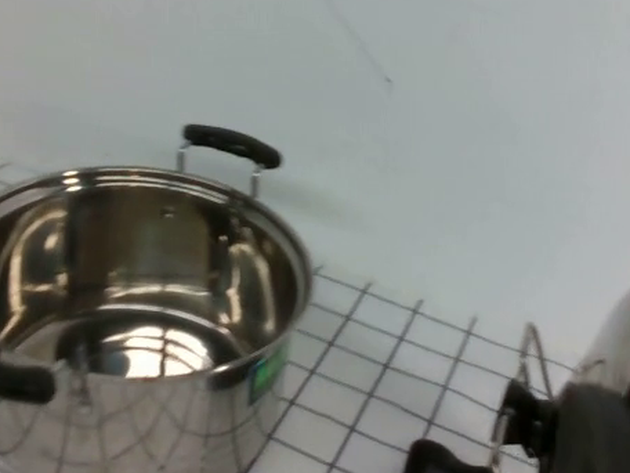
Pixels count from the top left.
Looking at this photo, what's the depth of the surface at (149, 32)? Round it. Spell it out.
seventy-one centimetres
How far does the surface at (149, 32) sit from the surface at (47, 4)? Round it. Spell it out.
ten centimetres
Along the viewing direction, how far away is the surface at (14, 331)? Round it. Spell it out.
fifty-nine centimetres
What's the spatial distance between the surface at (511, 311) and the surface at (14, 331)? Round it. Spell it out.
forty-one centimetres
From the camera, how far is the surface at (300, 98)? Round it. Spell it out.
sixty-nine centimetres
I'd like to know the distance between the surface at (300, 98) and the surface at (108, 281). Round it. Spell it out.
twenty-two centimetres
